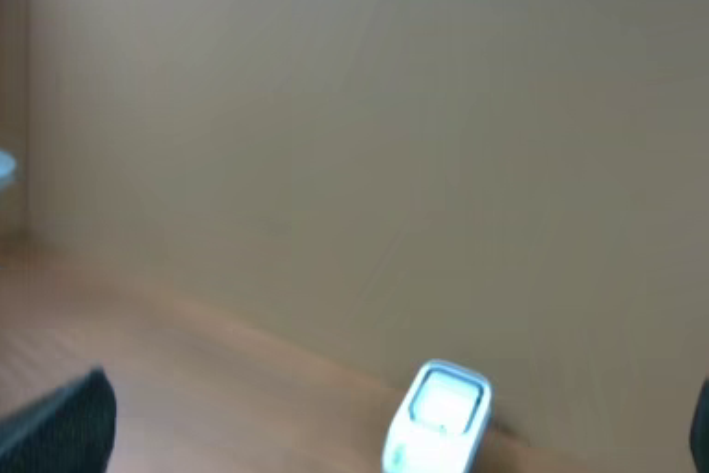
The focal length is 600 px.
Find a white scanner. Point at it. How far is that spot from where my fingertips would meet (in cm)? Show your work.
Where the fingertips would meet: pixel (402, 407), depth ~ 9.5 cm
White scanner: pixel (440, 420), depth ~ 66.3 cm
Forward = object depth - fingertip depth = 66.3 - 9.5 = 56.8 cm
Right of the fingertips ~ 4.1 cm
Down from the fingertips ~ 22.4 cm
Straight-line distance = sqrt(forward**2 + right**2 + down**2) = sqrt(56.8**2 + 4.1**2 + 22.4**2) = 61.2 cm
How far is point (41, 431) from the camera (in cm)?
7.6
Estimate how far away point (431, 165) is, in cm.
73.3
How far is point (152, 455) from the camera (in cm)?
63.4
